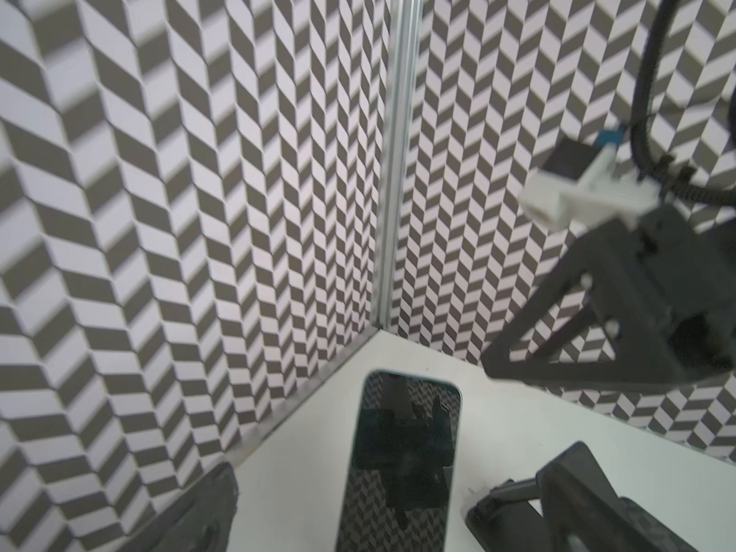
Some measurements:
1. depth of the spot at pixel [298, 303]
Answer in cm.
42.5 cm
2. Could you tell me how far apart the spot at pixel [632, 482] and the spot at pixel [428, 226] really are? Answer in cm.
43.3 cm
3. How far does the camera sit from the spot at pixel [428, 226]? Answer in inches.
22.1 in
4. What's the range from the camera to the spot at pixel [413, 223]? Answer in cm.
57.3 cm
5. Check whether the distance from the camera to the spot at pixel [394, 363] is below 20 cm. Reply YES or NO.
NO
